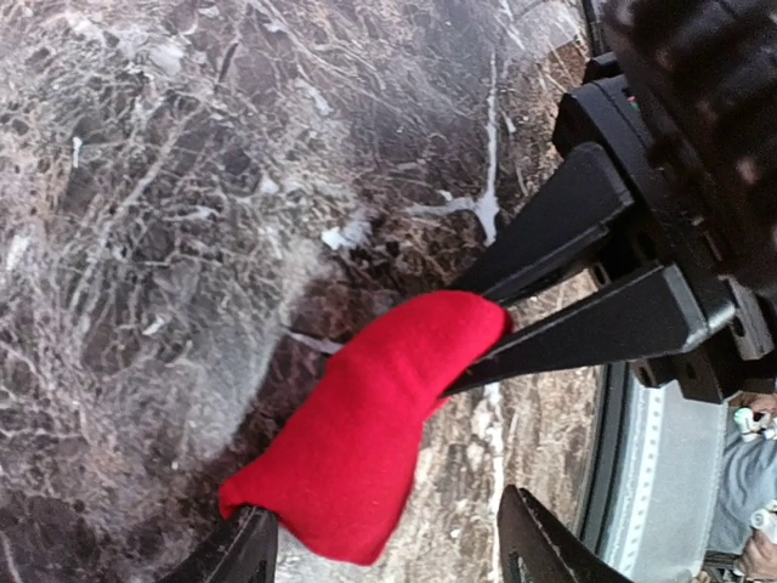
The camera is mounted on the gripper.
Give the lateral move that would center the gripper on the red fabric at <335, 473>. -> Close to 1.2 cm left.
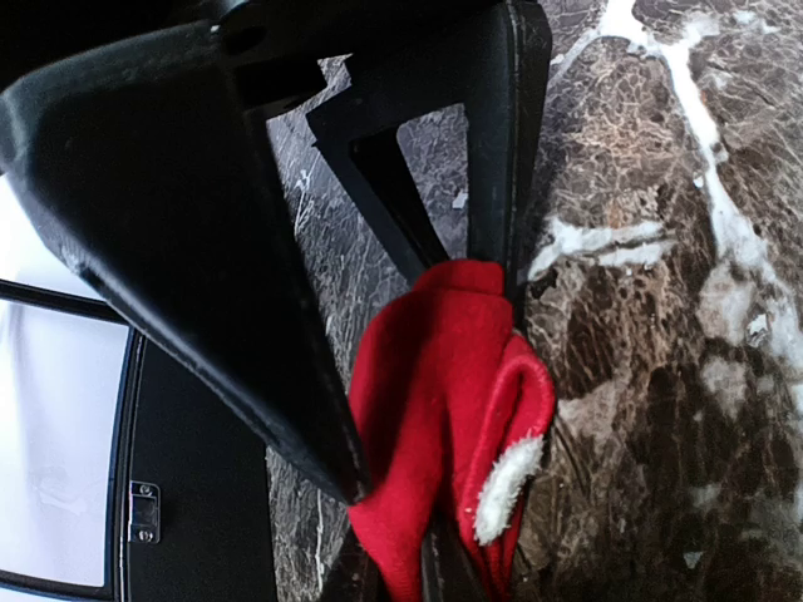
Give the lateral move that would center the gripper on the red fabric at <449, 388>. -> Close to 0.9 cm right.
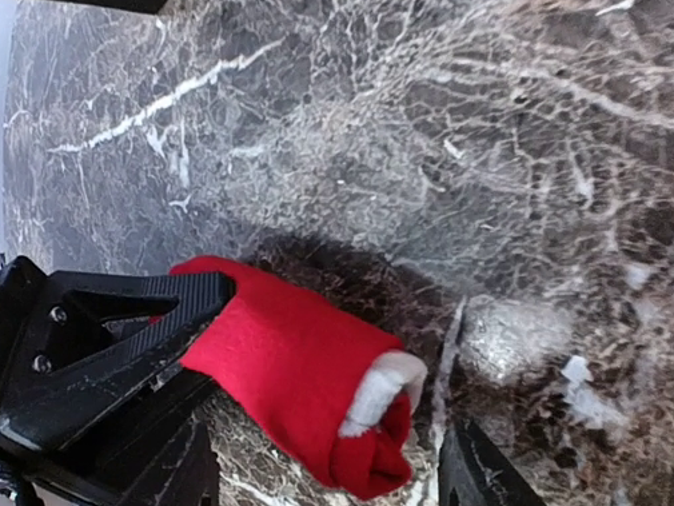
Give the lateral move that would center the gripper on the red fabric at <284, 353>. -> Close to 1.1 cm left.
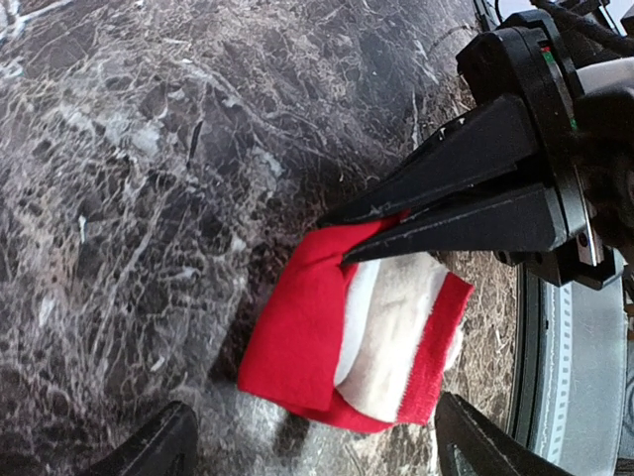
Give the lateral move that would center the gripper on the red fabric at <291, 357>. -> Close to 0.8 cm left.
